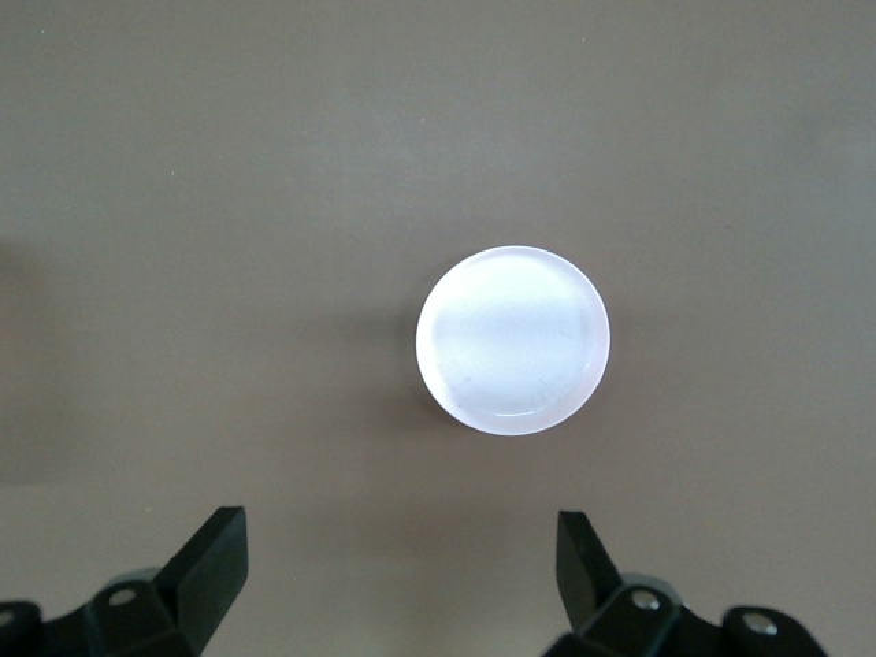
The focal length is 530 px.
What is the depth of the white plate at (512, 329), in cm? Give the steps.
True span ≈ 18.5 cm
Edges: (416, 340), (609, 340)
Span in the image = 609 − 416 = 193 px
Depth = focal length × true span ÷ span in the image = 530 × 18.5 ÷ 193 = 50.8 cm
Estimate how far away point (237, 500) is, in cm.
56.0
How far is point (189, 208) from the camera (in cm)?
50.5
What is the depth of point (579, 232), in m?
0.506
